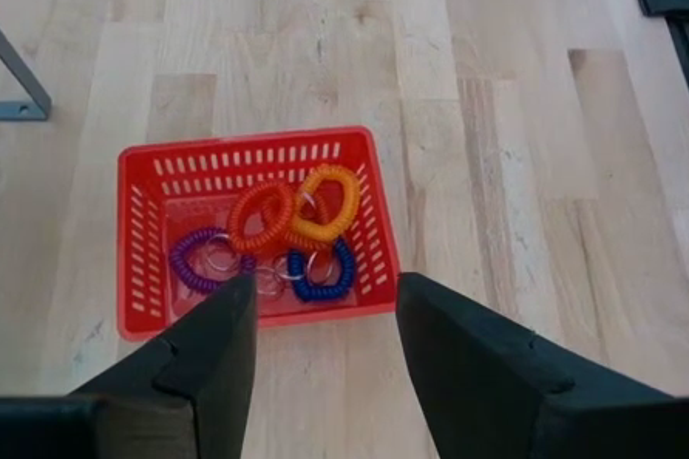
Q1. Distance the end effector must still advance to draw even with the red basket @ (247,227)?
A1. Roughly 206 millimeters

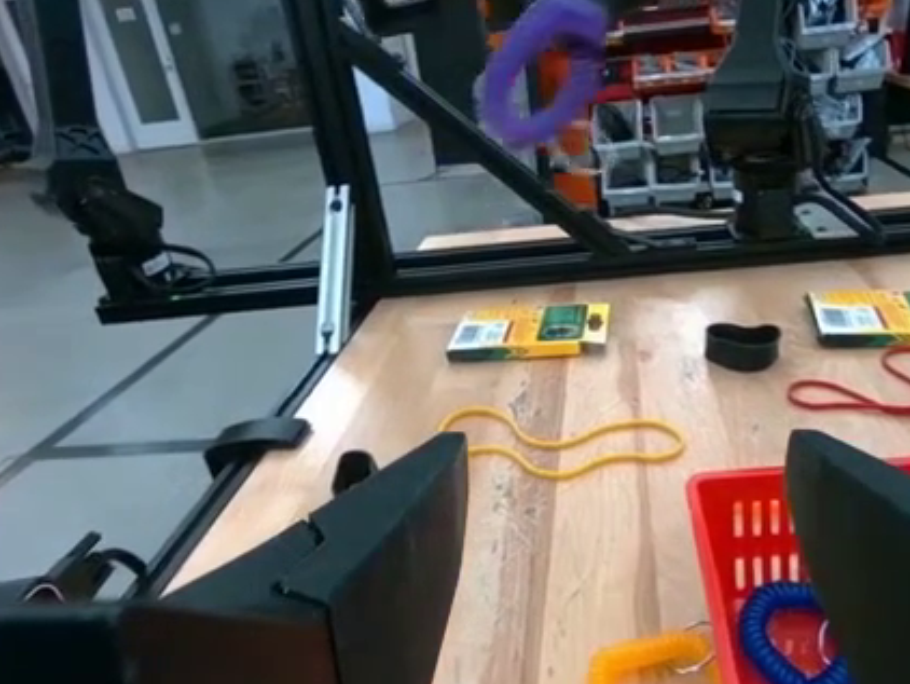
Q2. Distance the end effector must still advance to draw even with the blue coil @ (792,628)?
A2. Roughly 113 millimeters

